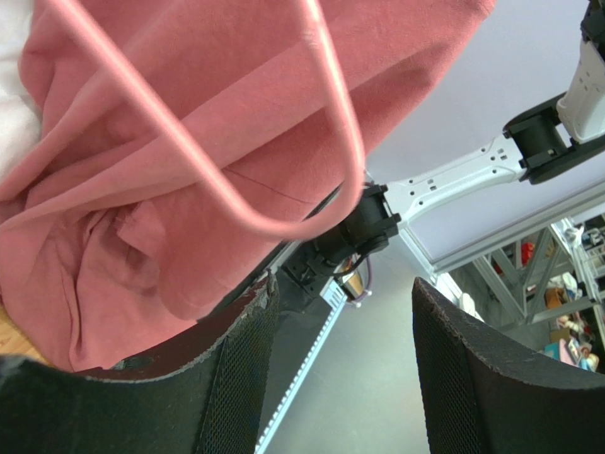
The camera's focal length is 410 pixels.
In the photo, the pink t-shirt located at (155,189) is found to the left of the gripper.
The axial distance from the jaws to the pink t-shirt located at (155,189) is 0.120 m.
